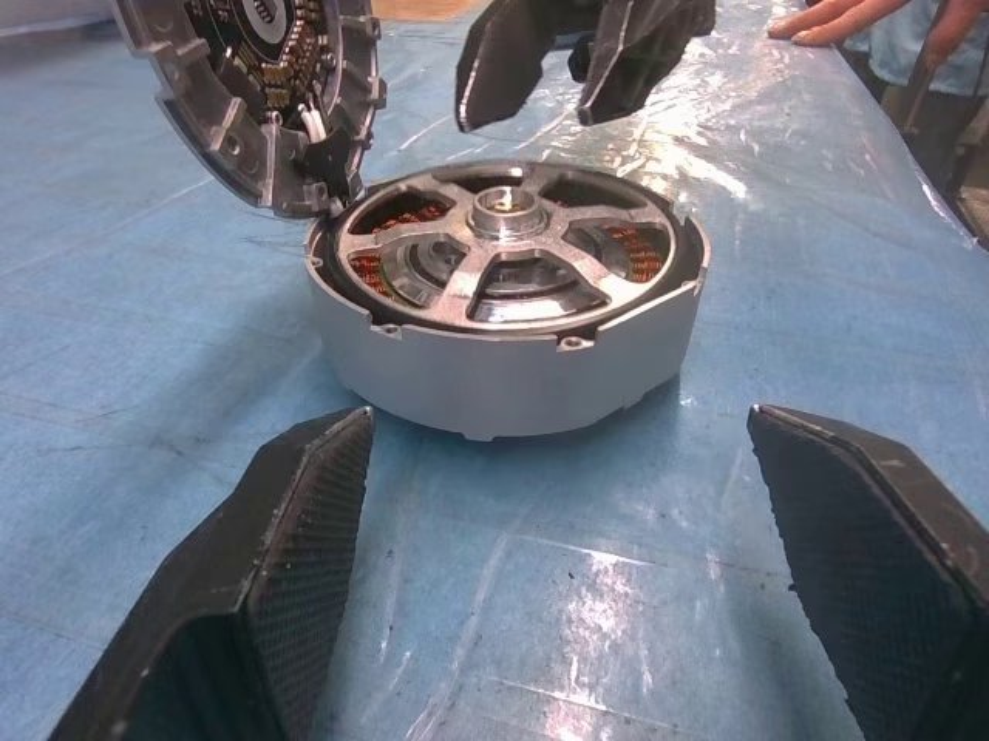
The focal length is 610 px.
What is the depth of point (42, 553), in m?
0.113
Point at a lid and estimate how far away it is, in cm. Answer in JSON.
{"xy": [272, 88], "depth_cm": 13.5}
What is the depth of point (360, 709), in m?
0.092
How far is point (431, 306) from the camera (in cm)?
12.2
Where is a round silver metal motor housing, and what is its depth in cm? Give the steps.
Position in the image: (502, 300)
Opposite edges: (316, 301), (699, 301)
Size in pixels = 699 - 316 = 383 px
Real size ≈ 8.1 cm
Distance = focal length * real size / size in pixels = 610 * 8.1 / 383 = 12.9 cm
